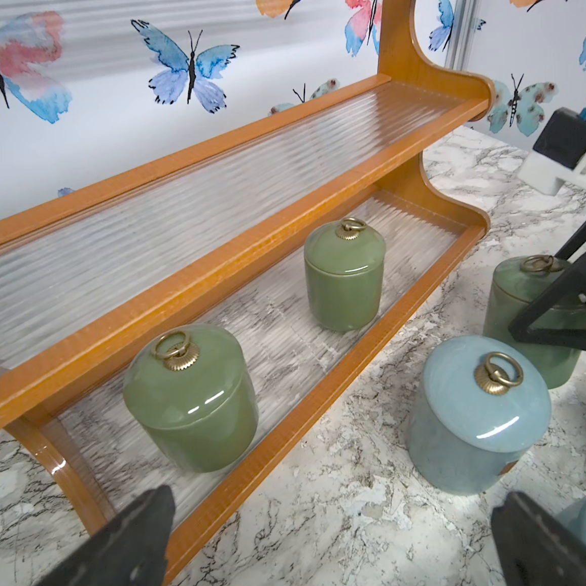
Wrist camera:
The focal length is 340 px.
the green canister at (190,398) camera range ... 20.0 centimetres
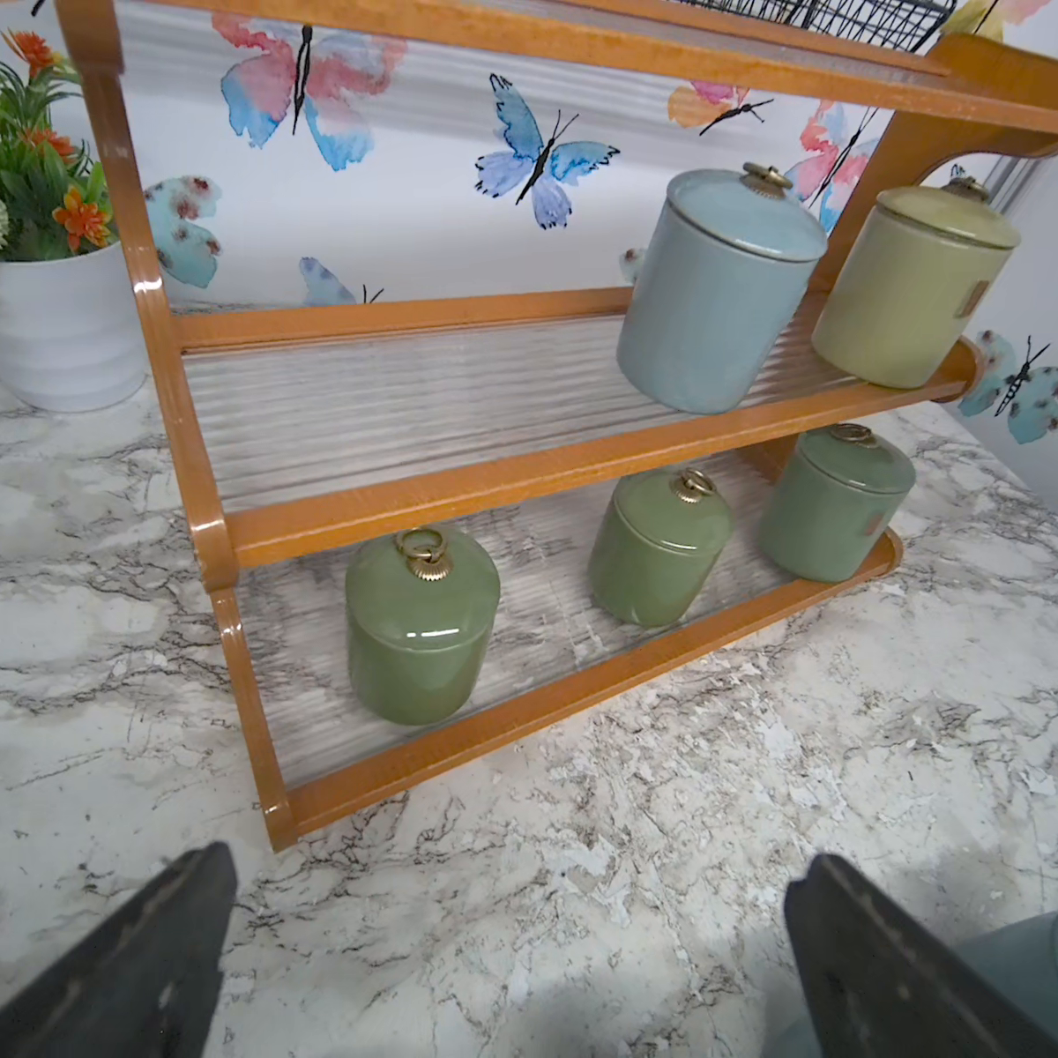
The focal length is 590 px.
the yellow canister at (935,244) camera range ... 32.0 centimetres
